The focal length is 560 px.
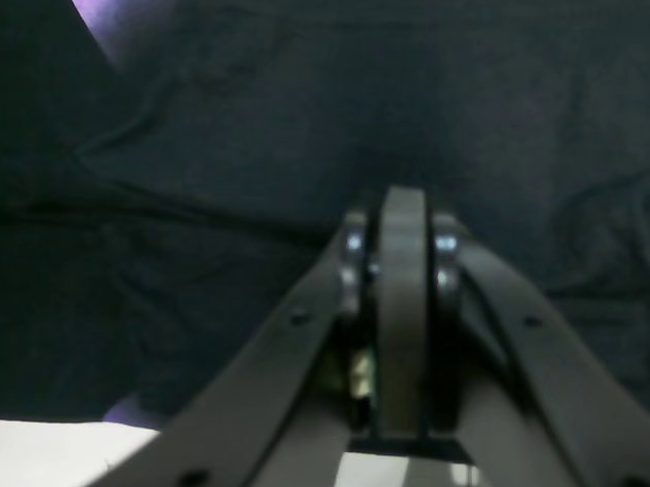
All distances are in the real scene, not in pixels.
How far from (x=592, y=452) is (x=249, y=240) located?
0.157m

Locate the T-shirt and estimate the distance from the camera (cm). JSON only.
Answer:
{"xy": [576, 118], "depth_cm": 17.3}

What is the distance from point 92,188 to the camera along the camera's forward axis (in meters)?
0.213

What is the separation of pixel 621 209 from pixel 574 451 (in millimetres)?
129

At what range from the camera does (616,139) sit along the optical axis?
16.8cm

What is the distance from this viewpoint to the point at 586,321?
6.48 inches

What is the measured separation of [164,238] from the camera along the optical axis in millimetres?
209

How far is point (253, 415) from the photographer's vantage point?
0.067 m

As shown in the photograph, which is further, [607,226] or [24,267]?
[24,267]

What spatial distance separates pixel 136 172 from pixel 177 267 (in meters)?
0.036

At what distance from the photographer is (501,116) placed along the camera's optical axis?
0.178m

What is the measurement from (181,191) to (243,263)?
3.2cm

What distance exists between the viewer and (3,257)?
229mm

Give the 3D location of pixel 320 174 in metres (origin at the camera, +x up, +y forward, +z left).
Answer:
(0.023, 0.196, 0.000)

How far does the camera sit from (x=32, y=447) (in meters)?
0.235

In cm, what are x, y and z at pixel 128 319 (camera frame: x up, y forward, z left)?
(-2.8, 21.2, 6.9)
